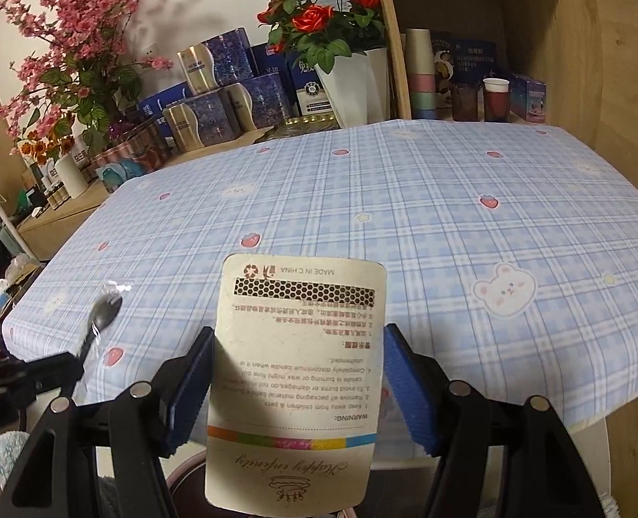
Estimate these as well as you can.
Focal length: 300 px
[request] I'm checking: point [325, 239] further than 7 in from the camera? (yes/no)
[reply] Yes
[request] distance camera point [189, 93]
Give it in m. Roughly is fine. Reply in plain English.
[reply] In camera coordinates, point [189, 93] has a depth of 0.82 m.
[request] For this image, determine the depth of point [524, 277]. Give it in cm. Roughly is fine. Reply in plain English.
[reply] Point [524, 277] has a depth from the camera of 23 cm.
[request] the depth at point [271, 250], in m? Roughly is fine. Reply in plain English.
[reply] Point [271, 250] has a depth from the camera of 0.32 m.
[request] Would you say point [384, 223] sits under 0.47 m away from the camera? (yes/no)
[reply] Yes
